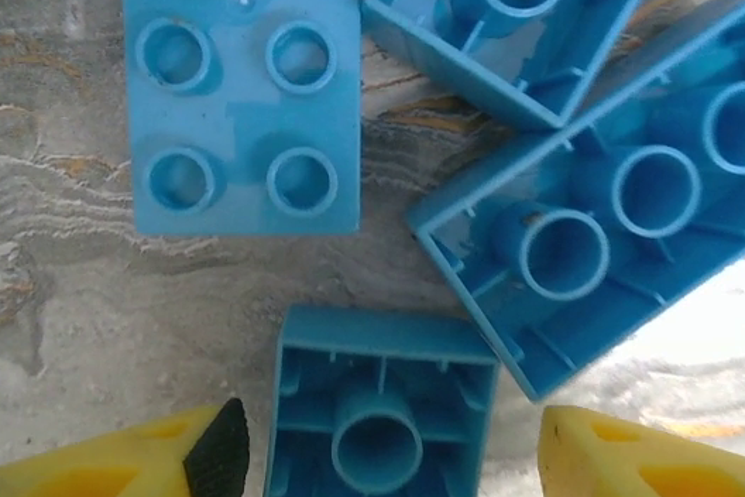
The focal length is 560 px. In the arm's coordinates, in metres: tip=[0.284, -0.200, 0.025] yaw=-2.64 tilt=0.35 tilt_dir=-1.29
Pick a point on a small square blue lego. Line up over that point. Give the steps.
Small square blue lego: at (377, 431)
Going straight down, the gripper lands at: (388, 436)
Gap right in the image ≈ -0.003 m
Gap up in the image ≈ 0.004 m
Image right, in the arm's axes = (cos(yaw), sin(yaw)) = (cos(-2.64), sin(-2.64)) = (-0.877, -0.481)
Image up, in the arm's axes = (-sin(yaw), cos(yaw)) = (0.481, -0.877)
Move = gap right × image right + gap up × image up = -0.003 × (-0.877, -0.481) + 0.004 × (0.481, -0.877) = (0.005, -0.002) m
Goal = tip + move = (0.284, -0.200) + (0.005, -0.002) = (0.289, -0.202) m
Distance to move = √(0.005² + (-0.002)²) = 0.005 m
Lined up already (within 0.02 m)? 0.005 < 0.02, so yes
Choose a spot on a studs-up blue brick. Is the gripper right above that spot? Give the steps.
Studs-up blue brick: at (240, 57)
Going straight down, the gripper lands at: (388, 436)
Gap right in the image ≈ -0.021 m
Gap up in the image ≈ 0.059 m
Image right, in the arm's axes = (cos(yaw), sin(yaw)) = (cos(-2.64), sin(-2.64)) = (-0.877, -0.481)
Image up, in the arm's axes = (-sin(yaw), cos(yaw)) = (0.481, -0.877)
Move = gap right × image right + gap up × image up = -0.021 × (-0.877, -0.481) + 0.059 × (0.481, -0.877) = (0.047, -0.042) m
Goal = tip + move = (0.284, -0.200) + (0.047, -0.042) = (0.331, -0.242) m
Distance to move = √(0.047² + (-0.042)²) = 0.063 m
Lined up (within 0.02 m)? 0.063 ≥ 0.02, so no
